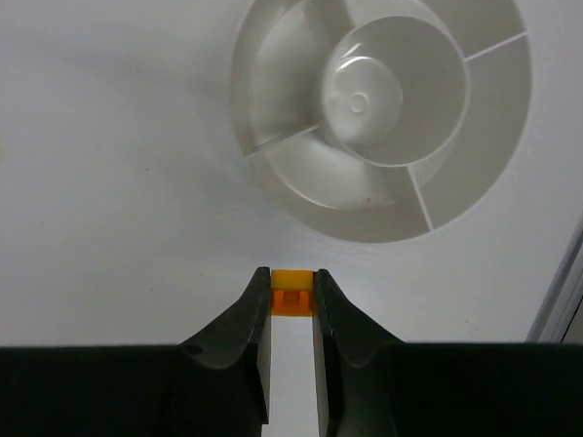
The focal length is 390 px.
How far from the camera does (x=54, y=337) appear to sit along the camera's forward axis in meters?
0.314

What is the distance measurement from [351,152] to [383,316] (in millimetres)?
191

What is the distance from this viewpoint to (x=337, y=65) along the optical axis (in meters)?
0.247

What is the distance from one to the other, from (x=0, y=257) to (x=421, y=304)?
332 mm

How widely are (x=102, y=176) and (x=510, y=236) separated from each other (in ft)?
1.029

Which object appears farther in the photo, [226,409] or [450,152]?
[450,152]

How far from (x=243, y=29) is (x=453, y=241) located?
0.218 m

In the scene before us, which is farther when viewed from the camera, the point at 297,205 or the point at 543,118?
the point at 543,118

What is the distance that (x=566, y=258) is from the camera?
303mm

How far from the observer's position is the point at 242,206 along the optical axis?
0.945 ft

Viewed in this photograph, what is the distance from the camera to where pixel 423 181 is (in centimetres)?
21.9

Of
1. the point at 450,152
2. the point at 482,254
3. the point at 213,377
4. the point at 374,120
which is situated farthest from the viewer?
the point at 482,254

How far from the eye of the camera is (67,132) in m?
0.274

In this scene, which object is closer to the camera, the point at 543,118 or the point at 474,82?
the point at 474,82

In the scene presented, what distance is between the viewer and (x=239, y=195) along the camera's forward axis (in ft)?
0.939

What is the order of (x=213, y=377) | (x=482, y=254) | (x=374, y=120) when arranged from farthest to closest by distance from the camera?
(x=482, y=254) > (x=374, y=120) > (x=213, y=377)

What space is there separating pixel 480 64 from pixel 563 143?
0.139 m

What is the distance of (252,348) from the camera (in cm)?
7.3

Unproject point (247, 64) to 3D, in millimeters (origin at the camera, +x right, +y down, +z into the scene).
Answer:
(-25, -88, 220)

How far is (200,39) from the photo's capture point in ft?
0.850

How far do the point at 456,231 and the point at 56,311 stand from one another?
32.4 cm

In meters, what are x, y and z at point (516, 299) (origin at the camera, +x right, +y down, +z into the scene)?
(0.186, 0.067, 0.310)

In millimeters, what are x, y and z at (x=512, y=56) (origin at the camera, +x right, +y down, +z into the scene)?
(107, -79, 181)
